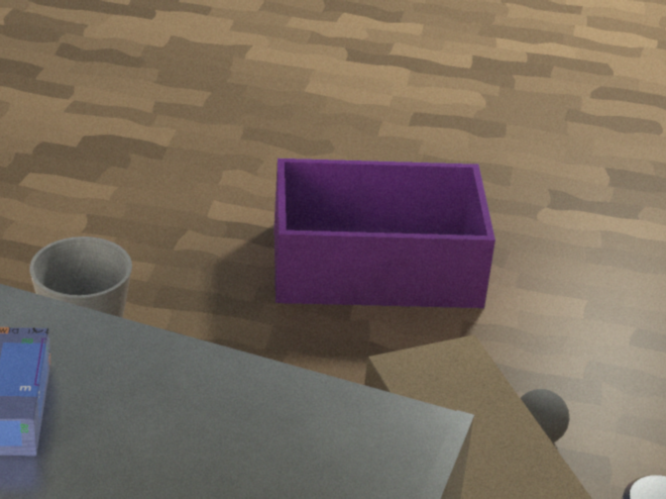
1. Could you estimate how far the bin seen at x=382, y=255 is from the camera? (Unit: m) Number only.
1.32
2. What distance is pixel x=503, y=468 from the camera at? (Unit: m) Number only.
1.11
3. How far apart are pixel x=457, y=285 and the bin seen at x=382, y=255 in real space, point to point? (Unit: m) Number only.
0.08
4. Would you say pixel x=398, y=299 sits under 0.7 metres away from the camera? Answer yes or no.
No
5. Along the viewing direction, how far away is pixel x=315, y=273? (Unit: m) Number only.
1.33
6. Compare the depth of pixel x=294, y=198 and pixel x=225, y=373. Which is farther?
pixel x=294, y=198
